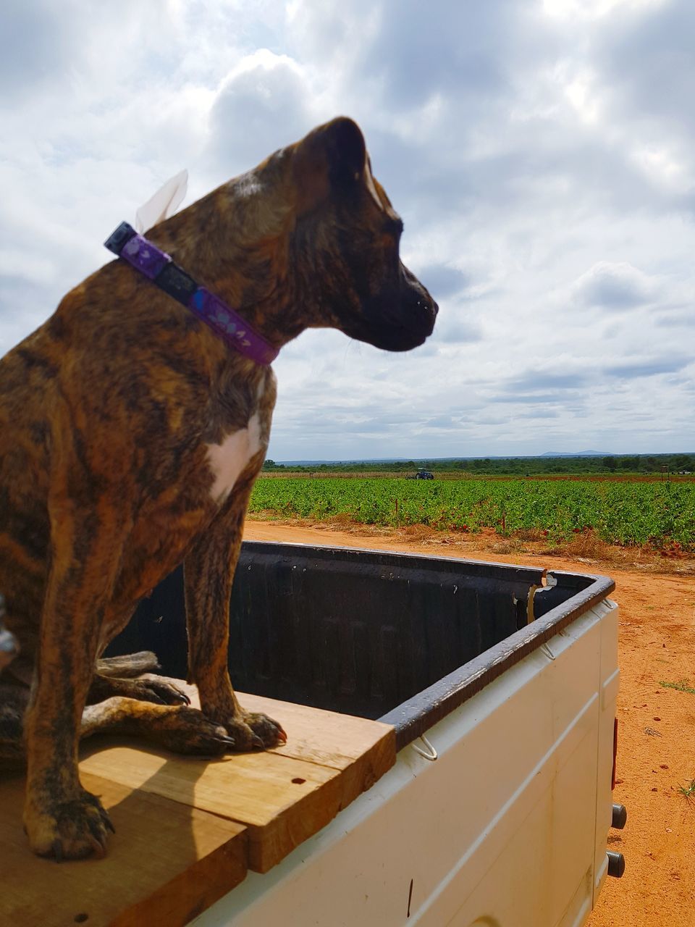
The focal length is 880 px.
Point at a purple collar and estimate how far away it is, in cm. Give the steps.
Pixel: (189, 293)
Edges: (113, 232), (272, 360)
Apparent span = √((272 - 113)² + (360 - 232)²) = 204 px
Physical span ≈ 17.0 cm
Distance from the camera = focal length · physical span / apparent span = 880 · 17.0 / 204 = 73.3 cm
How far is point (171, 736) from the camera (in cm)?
77.0
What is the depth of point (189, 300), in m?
0.726
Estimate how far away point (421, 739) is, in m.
0.728
